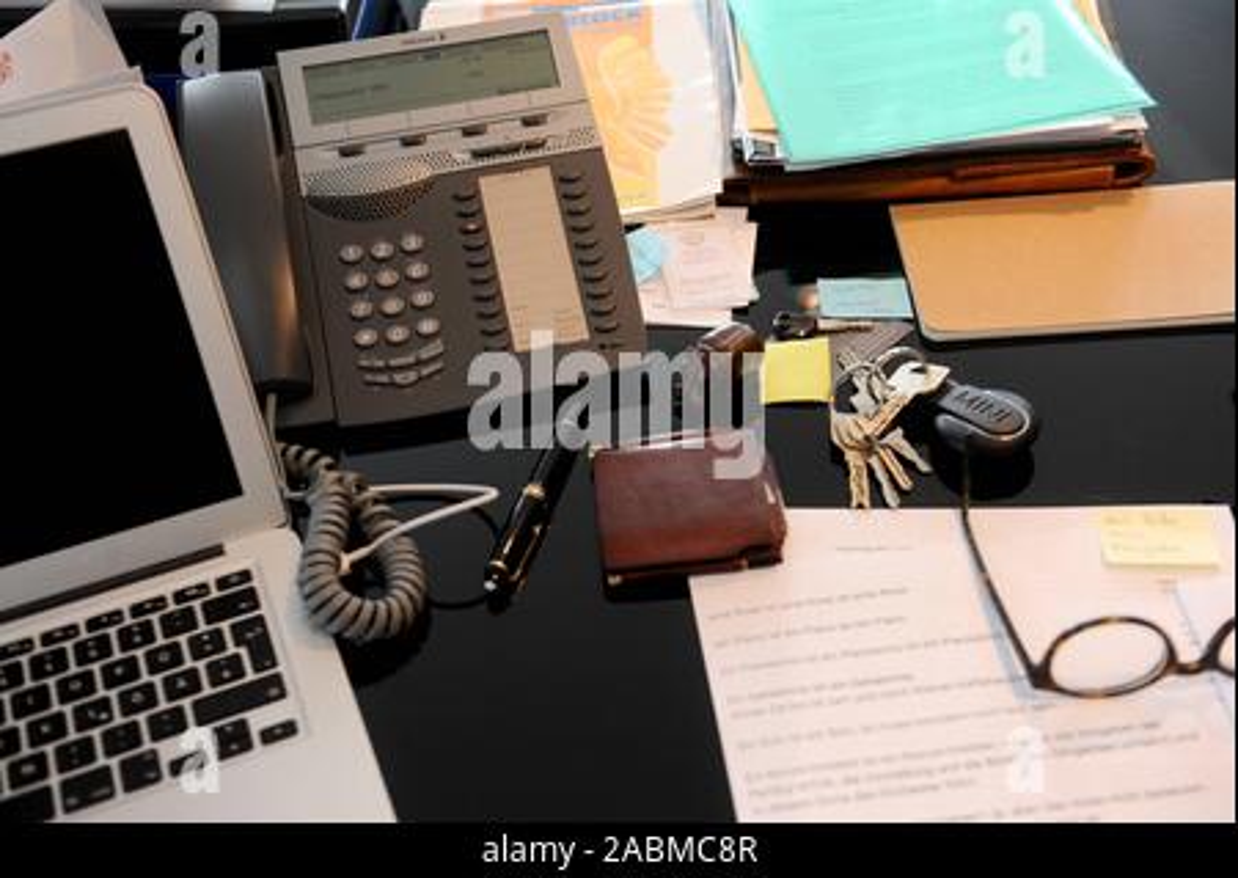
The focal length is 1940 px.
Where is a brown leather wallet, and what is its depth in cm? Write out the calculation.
Location: (683, 513)
Endpoints: (598, 505), (785, 521)
Size in the image = √((785 − 598)² + (521 − 505)²) = 188 px
Real size ≈ 7.9 cm
Distance = focal length × real size / size in the image = 1940 × 7.9 / 188 = 81.5 cm
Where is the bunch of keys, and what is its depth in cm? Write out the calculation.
Location: (895, 397)
Endpoints: (832, 427), (1033, 411)
Size in the image = √((1033 − 832)² + (427 − 411)²) = 202 px
Real size ≈ 8.8 cm
Distance = focal length × real size / size in the image = 1940 × 8.8 / 202 = 84.5 cm
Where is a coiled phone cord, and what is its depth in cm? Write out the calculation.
Location: (381, 546)
Endpoints: (268, 400), (403, 631)
Size in the image = √((403 − 268)² + (631 − 400)²) = 268 px
Real size ≈ 11.2 cm
Distance = focal length × real size / size in the image = 1940 × 11.2 / 268 = 81.1 cm
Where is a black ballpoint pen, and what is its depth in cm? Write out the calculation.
Location: (529, 521)
Endpoints: (496, 590), (562, 447)
Size in the image = √((562 − 496)² + (590 − 447)²) = 157 px
Real size ≈ 6.8 cm
Distance = focal length × real size / size in the image = 1940 × 6.8 / 157 = 84.0 cm
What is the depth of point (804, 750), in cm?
76.0
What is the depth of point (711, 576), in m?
0.812
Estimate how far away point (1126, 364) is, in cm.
86.9
